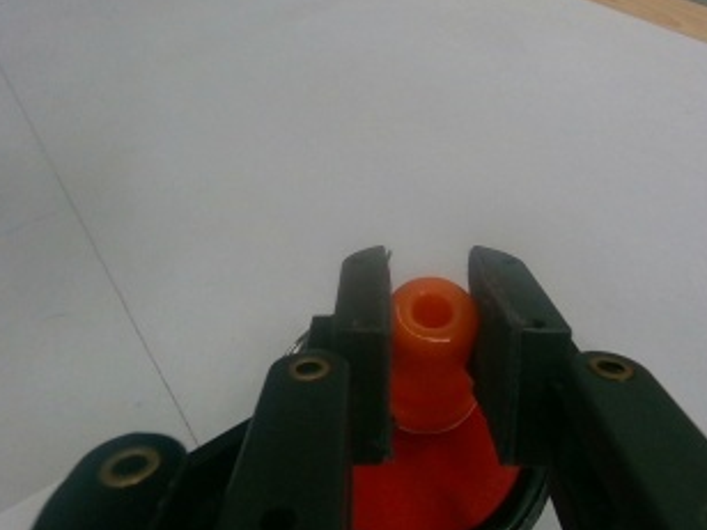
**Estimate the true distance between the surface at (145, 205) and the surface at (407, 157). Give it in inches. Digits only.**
4.0

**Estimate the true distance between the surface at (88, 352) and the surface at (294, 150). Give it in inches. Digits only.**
4.2

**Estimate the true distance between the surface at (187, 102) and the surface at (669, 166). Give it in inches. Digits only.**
8.2

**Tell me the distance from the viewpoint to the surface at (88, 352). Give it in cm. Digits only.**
14.8

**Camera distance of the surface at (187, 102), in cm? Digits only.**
23.5

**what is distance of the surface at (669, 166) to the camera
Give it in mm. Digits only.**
185

